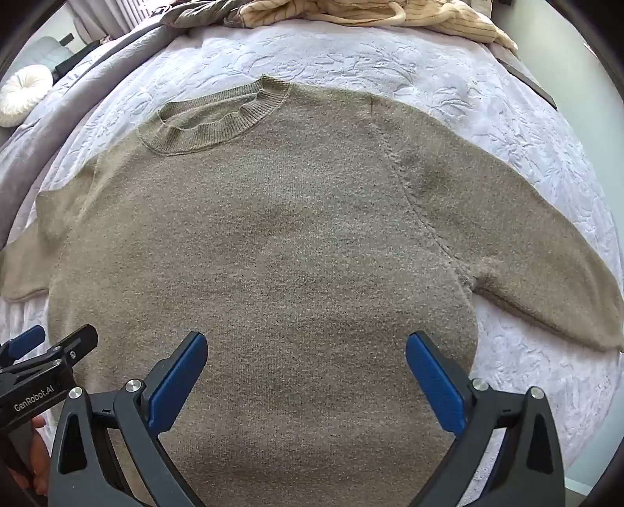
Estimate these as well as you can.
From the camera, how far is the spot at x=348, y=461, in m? Looks like 0.107 m.
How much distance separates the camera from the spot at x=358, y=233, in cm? Estimated at 15.0 cm.
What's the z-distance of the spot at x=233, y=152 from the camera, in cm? It's roughly 17.8 cm from the lens.
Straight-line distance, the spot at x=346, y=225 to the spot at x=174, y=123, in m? 0.213 m
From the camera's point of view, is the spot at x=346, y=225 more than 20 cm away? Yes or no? No
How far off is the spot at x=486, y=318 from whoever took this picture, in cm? The depth is 13.8 cm.
